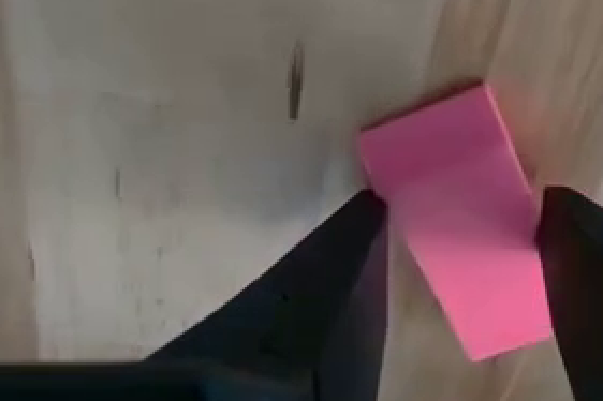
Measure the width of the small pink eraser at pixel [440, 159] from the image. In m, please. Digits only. 0.021
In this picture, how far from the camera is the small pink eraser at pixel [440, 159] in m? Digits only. 0.100
